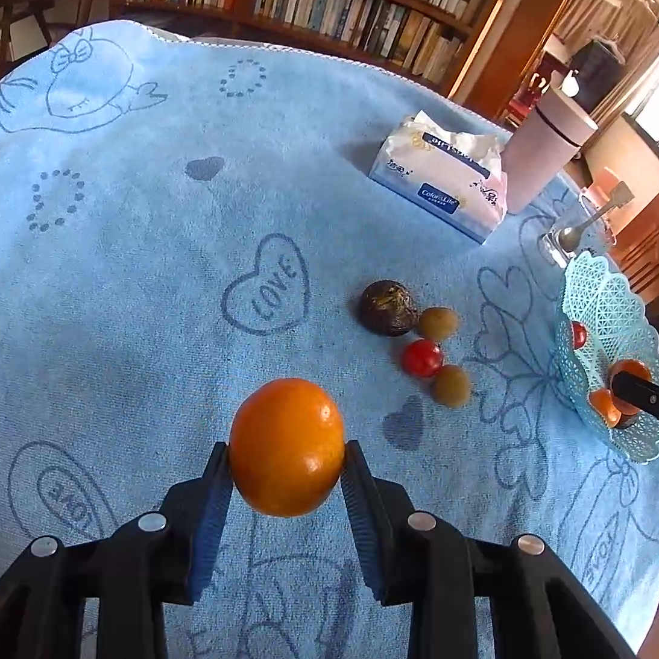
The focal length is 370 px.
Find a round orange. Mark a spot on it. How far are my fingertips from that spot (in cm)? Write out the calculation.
Where the fingertips would meet: pixel (285, 453), depth ≈ 13.1 cm
Round orange: pixel (286, 446), depth ≈ 10.3 cm
Forward = object depth - fingertip depth = 10.3 - 13.1 = -2.8 cm
Right of the fingertips ≈ 0.0 cm
Down from the fingertips ≈ -1.0 cm
Distance = √(forward² + right² + down²) = √((-2.8)² + 0.0² + (-1.0)²) = 3.0 cm
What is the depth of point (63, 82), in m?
0.23
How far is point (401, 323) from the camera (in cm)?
23.7
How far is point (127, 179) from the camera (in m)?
0.25
